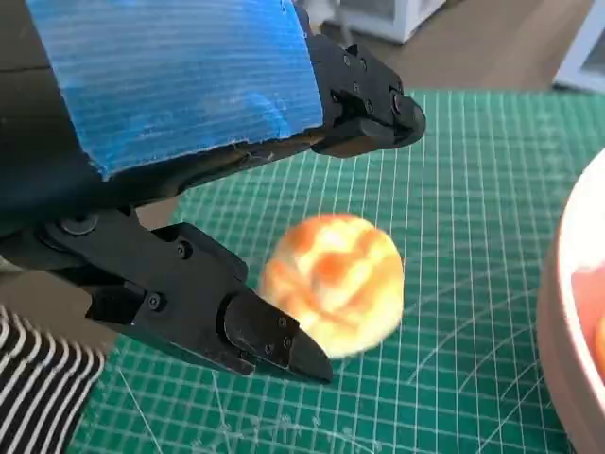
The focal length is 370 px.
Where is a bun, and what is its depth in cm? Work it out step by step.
Location: (333, 280)
Opposite edges: (286, 232), (395, 328)
Apparent span = sqrt((395 - 286)**2 + (328 - 232)**2) = 145 px
Real span ~ 7.5 cm
Distance from the camera = focal length * real span / apparent span = 370 * 7.5 / 145 = 19.1 cm
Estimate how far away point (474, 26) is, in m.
1.387
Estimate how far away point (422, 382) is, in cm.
19.1
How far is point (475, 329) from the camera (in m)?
0.201
